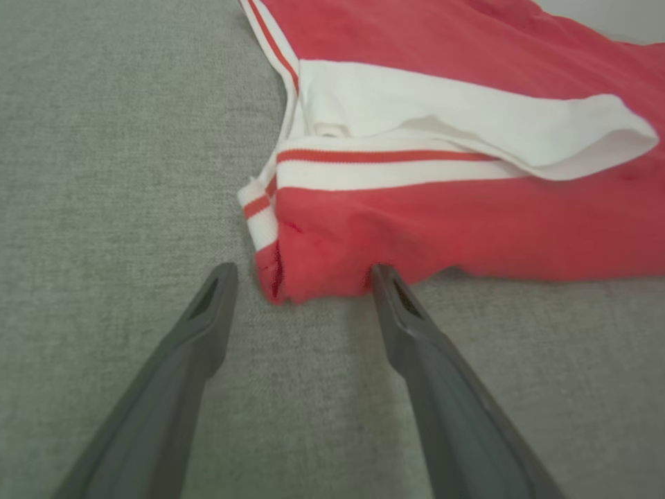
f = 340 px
I need to know which of point column 256, row 441 and point column 467, row 296 is farther from the camera. Reply in plain English.
Point column 467, row 296 sits farther back.
For this image, determine the depth of point column 525, row 145. Report lengths in cm. Round it. Reply in plain English.
Close to 14 centimeters.
Please compare point column 269, row 95 and point column 553, row 315 and say which is nearer to the camera. Reply in plain English.
Closer: point column 553, row 315
